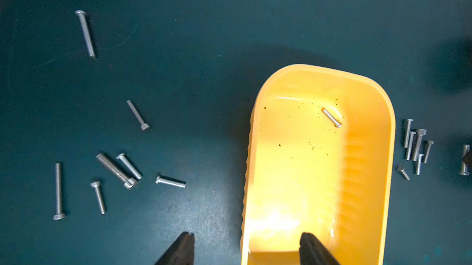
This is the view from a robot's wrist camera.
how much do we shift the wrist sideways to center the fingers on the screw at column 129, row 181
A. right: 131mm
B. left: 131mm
B
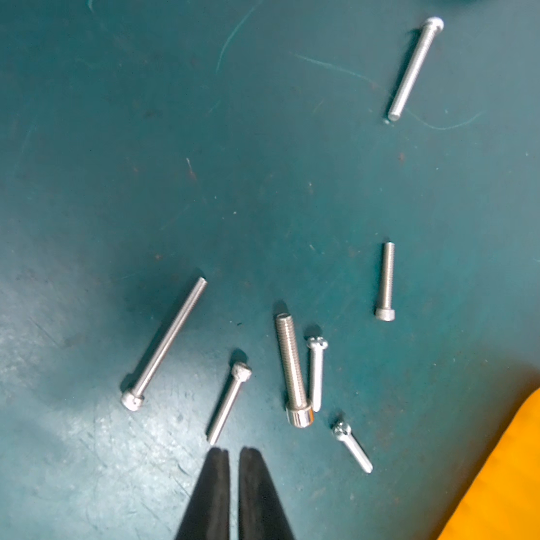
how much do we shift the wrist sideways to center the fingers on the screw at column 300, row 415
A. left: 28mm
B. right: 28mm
B
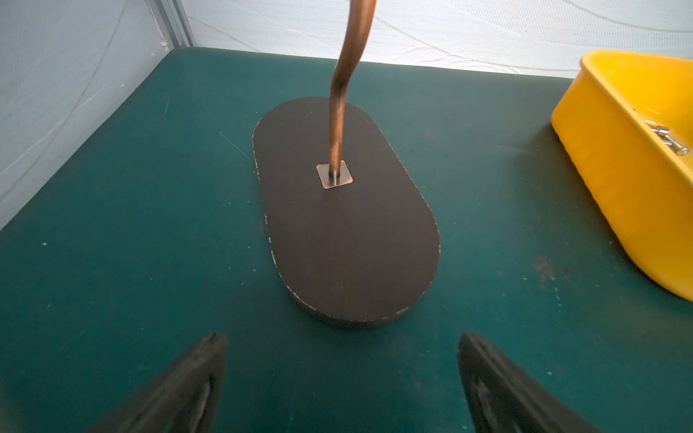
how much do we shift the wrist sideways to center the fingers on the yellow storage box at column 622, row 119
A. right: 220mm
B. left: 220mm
A
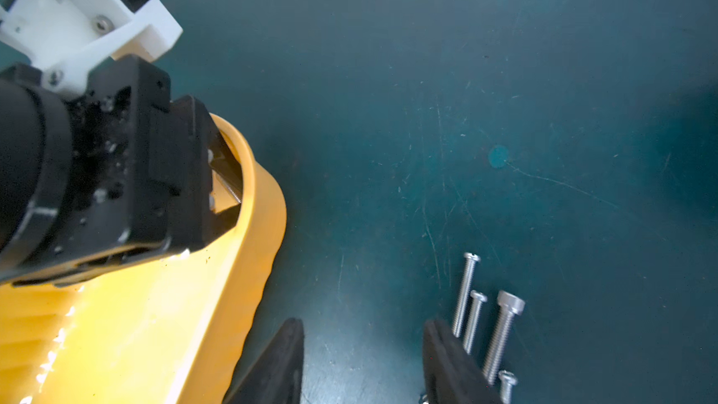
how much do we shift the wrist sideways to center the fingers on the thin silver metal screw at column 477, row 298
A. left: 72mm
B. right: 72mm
B
